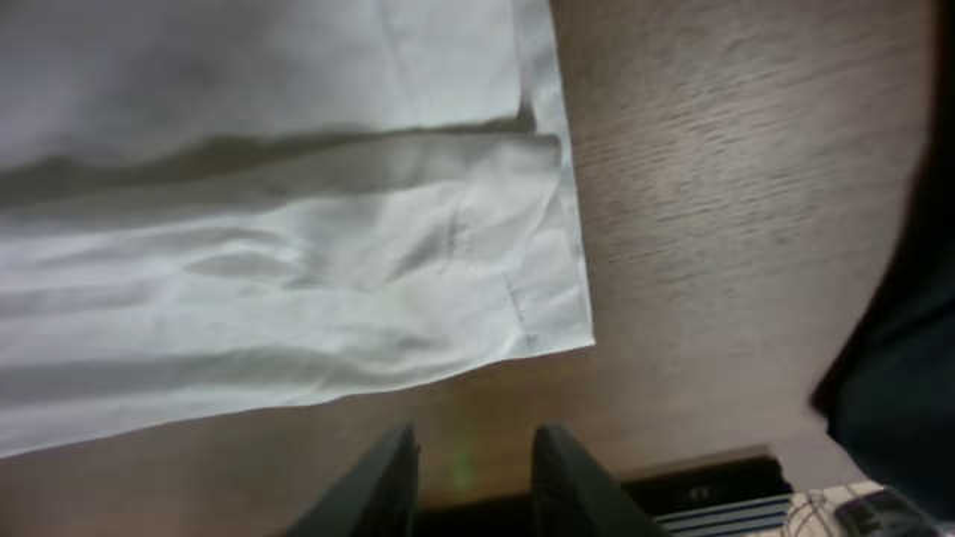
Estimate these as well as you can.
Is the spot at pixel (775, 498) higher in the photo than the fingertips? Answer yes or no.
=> no
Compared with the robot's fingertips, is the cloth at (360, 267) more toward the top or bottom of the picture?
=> top
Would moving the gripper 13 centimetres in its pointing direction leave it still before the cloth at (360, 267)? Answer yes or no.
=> no
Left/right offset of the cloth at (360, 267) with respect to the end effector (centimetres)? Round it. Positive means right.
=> -4
